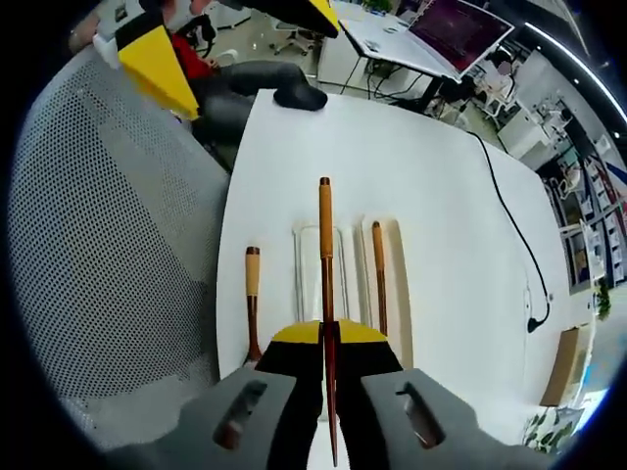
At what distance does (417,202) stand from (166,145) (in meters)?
0.339

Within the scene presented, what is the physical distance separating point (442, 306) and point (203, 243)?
321mm

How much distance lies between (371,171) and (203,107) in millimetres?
657

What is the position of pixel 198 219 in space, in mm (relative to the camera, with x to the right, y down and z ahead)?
(-143, -11, 205)

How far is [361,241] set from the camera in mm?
253

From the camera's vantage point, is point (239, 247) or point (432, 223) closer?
point (239, 247)

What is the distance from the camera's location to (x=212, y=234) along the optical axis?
22.7 cm

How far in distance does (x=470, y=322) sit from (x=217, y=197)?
412 millimetres

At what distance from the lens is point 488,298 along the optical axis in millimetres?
262

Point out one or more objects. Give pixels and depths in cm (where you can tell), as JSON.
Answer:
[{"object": "slim wooden-handled utensil", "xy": [325, 264]}, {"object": "cutlery case", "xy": [400, 295], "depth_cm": 22.8}, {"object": "smooth white counter", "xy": [392, 157], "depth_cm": 32.5}]

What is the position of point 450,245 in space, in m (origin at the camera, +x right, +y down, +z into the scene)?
(0.197, 0.025, 0.282)

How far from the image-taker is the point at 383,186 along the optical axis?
296mm

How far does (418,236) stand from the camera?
276 mm

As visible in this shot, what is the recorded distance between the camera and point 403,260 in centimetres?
23.3

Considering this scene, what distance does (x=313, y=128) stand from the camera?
318 mm

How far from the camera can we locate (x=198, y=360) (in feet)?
0.550

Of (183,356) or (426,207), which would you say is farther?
(426,207)

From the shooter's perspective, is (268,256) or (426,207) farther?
(426,207)
